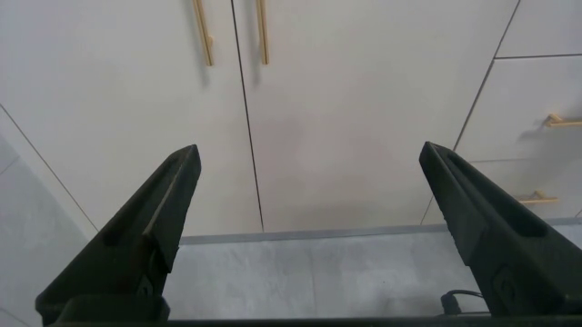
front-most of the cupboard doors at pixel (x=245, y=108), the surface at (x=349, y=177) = cupboard doors at pixel (x=245, y=108)
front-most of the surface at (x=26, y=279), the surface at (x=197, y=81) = surface at (x=197, y=81)
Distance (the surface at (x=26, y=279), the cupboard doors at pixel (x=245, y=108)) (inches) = 20.6
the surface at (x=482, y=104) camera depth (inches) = 20.5
